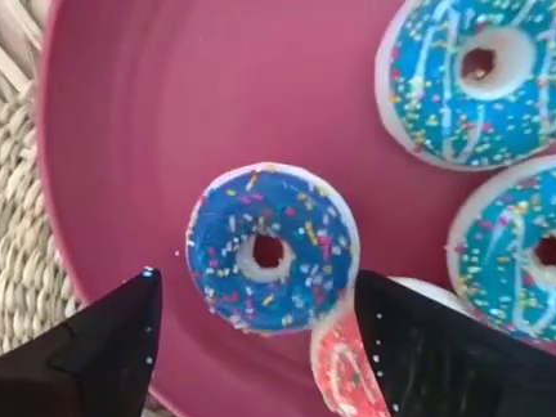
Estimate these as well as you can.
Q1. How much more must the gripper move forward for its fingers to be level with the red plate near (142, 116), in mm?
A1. About 31 mm

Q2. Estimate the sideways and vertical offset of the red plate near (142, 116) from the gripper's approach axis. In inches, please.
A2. 1.3 in left and 1.7 in up

